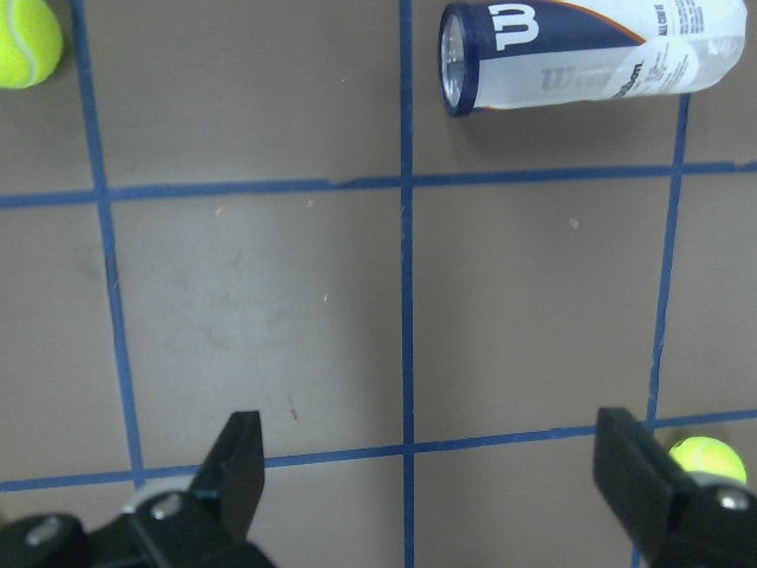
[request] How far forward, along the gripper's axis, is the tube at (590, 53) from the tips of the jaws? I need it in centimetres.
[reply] Approximately 25.1 cm.
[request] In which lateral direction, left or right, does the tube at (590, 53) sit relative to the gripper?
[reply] I'd say right.
